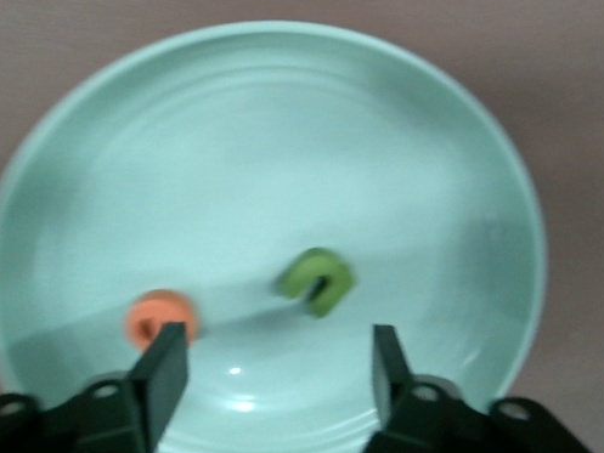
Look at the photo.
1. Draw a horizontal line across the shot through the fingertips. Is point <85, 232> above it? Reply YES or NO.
YES
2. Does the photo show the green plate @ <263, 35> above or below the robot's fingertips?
above
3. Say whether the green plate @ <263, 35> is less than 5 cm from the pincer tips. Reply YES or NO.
NO
